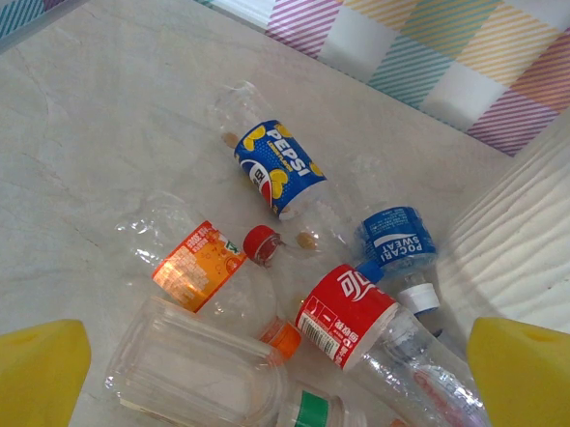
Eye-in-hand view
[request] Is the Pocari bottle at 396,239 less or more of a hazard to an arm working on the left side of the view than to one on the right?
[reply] less
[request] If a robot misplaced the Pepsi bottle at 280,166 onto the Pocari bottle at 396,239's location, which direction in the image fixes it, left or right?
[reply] left
